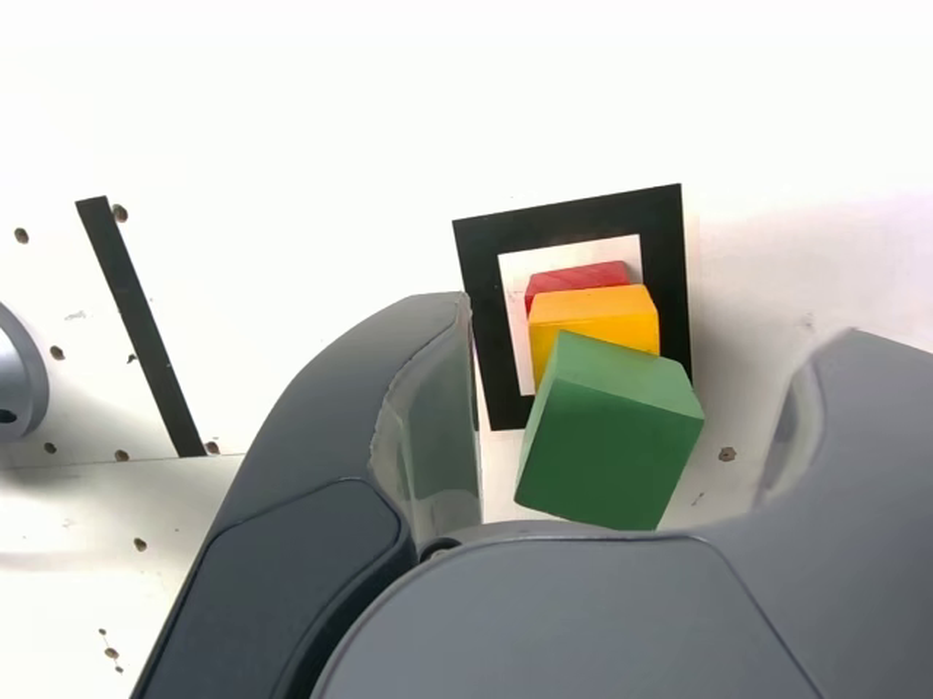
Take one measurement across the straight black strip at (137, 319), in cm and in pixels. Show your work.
Physical span ≈ 14.9 cm
Edges: (89, 198), (192, 455)
Span in the image = √((192 − 89)² + (455 − 198)²) = 277 px
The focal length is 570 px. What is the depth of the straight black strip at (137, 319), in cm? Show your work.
Distance = focal length × physical span ÷ span in the image = 570 × 14.9 ÷ 277 = 30.7 cm
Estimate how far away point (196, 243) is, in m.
0.28
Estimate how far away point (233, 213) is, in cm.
27.3
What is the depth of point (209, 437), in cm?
32.4
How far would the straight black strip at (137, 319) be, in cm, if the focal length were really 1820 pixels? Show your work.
Distance = focal length × physical span ÷ span in the image = 1820 × 14.9 ÷ 277 = 97.9 cm
